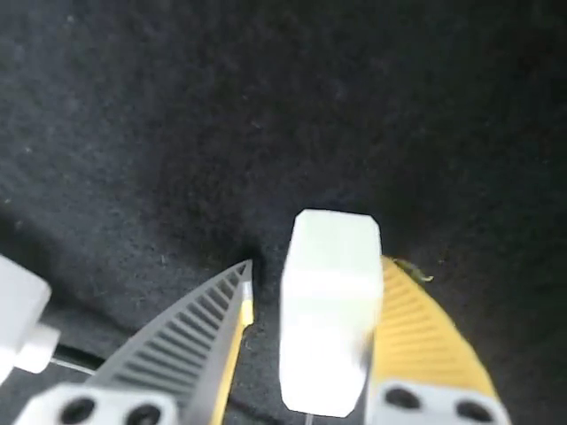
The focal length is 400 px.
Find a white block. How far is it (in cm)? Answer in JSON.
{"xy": [331, 279], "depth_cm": 10.1}
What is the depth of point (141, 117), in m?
0.108
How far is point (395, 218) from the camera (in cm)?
12.5
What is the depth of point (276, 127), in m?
0.110
